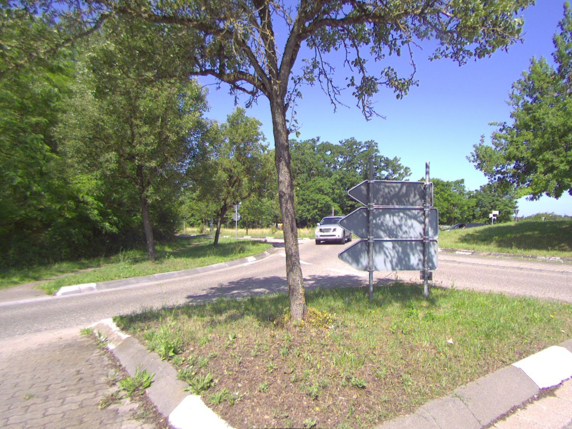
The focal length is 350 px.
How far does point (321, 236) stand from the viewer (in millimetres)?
22307

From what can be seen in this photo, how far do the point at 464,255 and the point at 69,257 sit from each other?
15466 millimetres

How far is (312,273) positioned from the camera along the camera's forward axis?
9.66m

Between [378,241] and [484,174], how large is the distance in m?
13.0

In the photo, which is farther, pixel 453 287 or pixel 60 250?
pixel 60 250

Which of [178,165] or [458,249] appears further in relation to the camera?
[458,249]

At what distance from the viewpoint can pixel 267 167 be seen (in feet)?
13.2

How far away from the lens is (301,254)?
50.0 ft

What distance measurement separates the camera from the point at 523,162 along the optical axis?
15.6 metres

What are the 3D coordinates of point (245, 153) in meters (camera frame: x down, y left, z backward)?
(-3.11, 2.16, -18.68)

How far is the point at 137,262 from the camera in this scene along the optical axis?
12.0m

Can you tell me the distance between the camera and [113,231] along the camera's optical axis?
17.8 meters

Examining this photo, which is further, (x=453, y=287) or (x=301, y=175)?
(x=301, y=175)

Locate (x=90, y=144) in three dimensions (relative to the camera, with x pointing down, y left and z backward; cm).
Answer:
(-203, 590, -1080)

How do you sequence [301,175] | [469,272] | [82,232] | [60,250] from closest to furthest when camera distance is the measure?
[469,272]
[60,250]
[82,232]
[301,175]

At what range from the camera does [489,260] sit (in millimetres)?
11601

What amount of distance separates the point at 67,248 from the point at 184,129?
7.86 metres

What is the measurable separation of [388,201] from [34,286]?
27.1 ft

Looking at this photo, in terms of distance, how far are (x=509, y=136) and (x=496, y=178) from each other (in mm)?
2125

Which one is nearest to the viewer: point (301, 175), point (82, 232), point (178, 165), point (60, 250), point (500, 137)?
point (178, 165)

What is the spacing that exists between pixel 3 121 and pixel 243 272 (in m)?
9.49

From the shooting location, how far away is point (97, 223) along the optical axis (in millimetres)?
16237

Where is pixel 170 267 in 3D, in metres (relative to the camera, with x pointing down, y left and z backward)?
(1.51, 3.44, -10.58)
